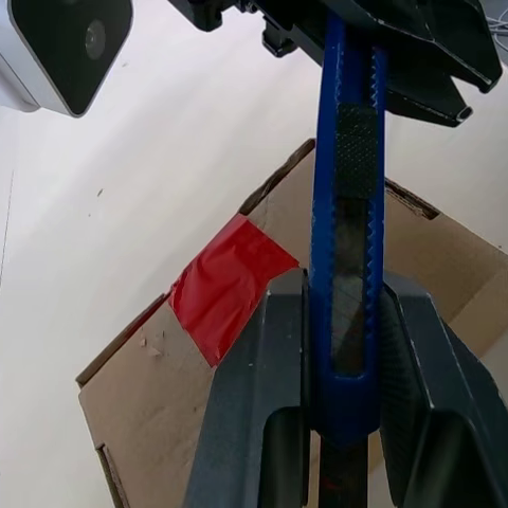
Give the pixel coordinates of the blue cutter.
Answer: (346, 223)
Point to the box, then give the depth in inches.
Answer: (439, 254), 5.5 in
